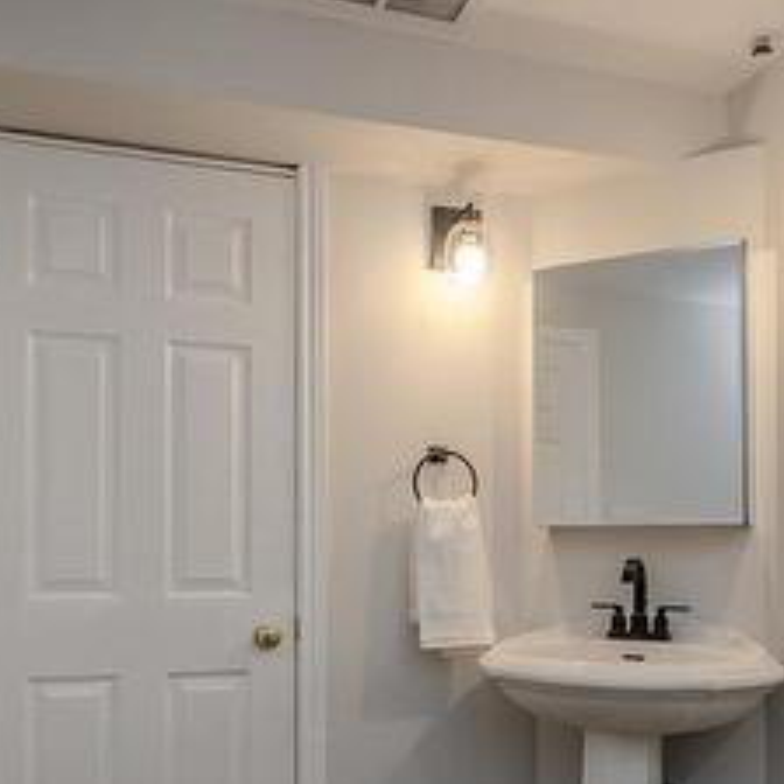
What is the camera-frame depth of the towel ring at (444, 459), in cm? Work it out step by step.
Edge pixels: (409, 477), (479, 477)
Real size parallel to the image plane ≈ 17.4 cm
Size in the image = 479 − 409 = 70 px
Focal length ≈ 950 px
Depth = focal length × real size ÷ size in the image = 950 × 17.4 ÷ 70 = 236.1 cm
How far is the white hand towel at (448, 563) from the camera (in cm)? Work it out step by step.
Edge pixels: (449, 498), (456, 651)
Real size parallel to the image plane ≈ 36.6 cm
Size in the image = √((456 − 449)² + (651 − 498)²) = 153 px
Depth = focal length × real size ÷ size in the image = 950 × 36.6 ÷ 153 = 227.3 cm
